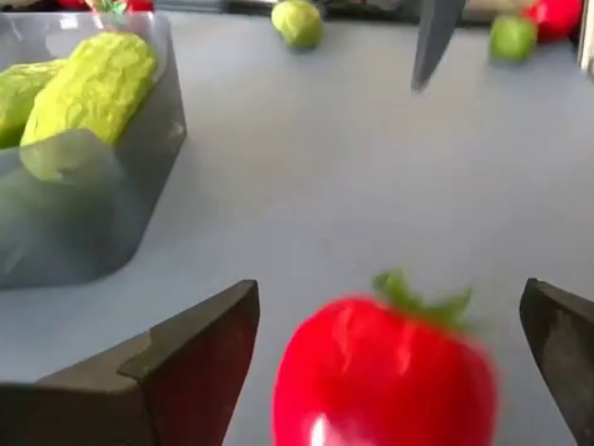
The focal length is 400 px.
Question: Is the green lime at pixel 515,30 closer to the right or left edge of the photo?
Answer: Right

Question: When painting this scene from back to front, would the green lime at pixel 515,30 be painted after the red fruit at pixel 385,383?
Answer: No

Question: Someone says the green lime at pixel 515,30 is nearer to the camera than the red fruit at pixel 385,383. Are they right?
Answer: No

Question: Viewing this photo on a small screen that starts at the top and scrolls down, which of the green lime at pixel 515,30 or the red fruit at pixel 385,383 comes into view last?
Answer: The red fruit

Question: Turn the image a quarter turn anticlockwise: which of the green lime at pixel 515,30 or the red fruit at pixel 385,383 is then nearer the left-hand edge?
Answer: The green lime

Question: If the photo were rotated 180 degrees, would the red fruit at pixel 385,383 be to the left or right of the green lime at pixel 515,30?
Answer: Right

